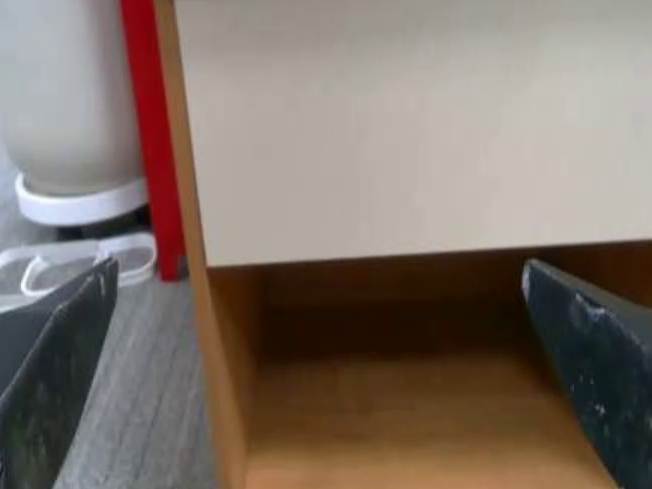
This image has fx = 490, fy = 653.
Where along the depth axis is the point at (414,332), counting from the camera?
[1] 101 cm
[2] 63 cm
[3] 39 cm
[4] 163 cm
2
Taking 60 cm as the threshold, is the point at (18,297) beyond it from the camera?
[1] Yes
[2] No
1
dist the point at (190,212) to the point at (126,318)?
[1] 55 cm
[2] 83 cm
1
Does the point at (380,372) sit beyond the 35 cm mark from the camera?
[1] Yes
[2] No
1
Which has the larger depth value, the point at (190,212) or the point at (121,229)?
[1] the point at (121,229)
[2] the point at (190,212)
1
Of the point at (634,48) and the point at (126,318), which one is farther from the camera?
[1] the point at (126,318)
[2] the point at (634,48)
1
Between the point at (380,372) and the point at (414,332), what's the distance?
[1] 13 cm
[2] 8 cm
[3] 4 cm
2
